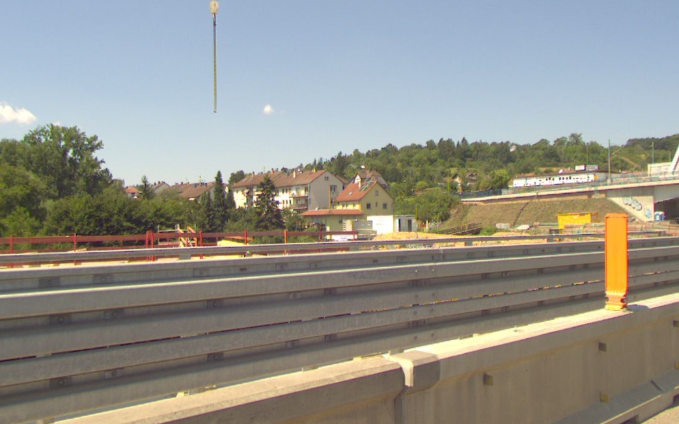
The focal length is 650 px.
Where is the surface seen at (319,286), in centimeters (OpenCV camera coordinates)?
(-15, 51, 459)

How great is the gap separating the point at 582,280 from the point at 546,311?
82cm

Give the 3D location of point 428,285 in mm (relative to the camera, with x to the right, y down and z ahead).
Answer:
(713, 585, 5407)

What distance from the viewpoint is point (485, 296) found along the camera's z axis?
19.5ft

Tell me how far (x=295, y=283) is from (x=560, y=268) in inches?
147

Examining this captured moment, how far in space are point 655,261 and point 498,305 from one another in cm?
358

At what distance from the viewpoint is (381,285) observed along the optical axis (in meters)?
5.07

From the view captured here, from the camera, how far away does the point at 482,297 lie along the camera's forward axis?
232 inches

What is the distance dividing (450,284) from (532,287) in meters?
1.33

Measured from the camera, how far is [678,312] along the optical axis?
18.9 ft

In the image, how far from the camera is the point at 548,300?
6865mm

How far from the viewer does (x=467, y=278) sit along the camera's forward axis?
5871mm

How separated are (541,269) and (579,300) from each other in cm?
75

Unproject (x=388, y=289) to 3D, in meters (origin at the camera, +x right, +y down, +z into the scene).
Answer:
(0.37, 0.57, 5.06)

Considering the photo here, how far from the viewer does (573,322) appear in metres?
8.66

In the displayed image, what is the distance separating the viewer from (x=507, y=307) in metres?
6.31

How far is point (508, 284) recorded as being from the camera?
621cm

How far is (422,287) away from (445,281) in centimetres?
37
